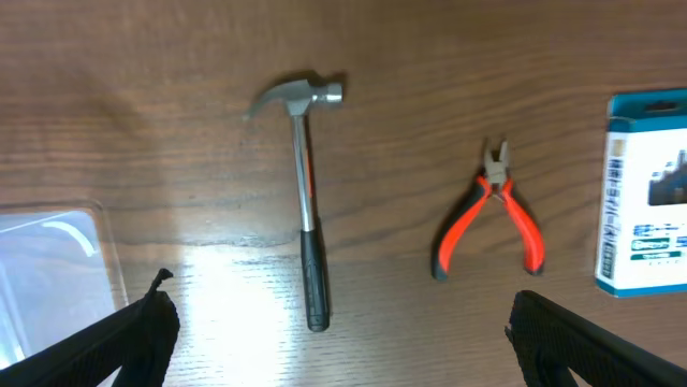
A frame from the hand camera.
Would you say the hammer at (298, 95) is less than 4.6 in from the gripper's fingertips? no
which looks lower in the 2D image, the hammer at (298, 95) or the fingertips the fingertips
